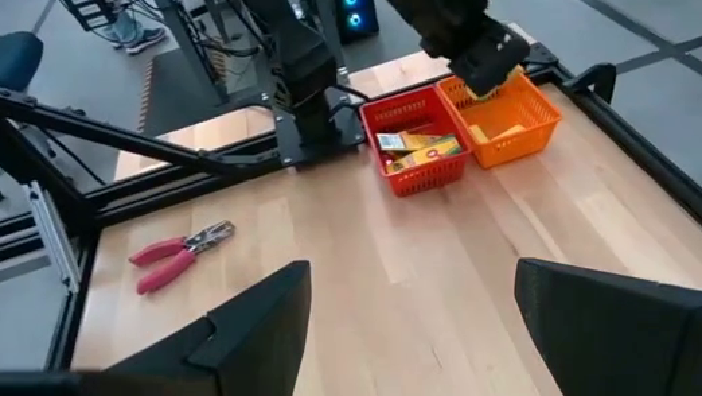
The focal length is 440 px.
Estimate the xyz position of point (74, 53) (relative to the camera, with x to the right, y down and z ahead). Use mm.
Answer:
(-1954, -1025, 3218)

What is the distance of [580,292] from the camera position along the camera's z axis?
0.251 ft

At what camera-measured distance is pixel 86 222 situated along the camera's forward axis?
2.142 ft

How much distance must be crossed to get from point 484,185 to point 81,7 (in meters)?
1.83

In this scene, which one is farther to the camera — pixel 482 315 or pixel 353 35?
pixel 353 35

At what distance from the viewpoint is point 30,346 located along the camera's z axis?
1.813 ft

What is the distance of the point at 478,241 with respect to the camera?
0.50 m

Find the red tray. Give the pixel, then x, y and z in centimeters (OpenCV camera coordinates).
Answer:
(418, 154), at (8.8, -5.6, 55.5)

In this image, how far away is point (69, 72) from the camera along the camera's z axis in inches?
118.98

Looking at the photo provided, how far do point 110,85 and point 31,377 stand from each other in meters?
3.16

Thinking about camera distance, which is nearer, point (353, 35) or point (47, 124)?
point (47, 124)

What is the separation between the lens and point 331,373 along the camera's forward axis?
0.43 metres

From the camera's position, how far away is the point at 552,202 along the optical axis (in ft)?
1.66

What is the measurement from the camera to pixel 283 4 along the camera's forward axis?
52.9cm

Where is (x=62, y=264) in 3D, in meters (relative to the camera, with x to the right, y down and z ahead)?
(-0.378, 0.088, 0.594)

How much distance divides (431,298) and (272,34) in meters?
0.36

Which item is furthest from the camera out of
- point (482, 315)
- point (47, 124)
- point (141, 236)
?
point (141, 236)
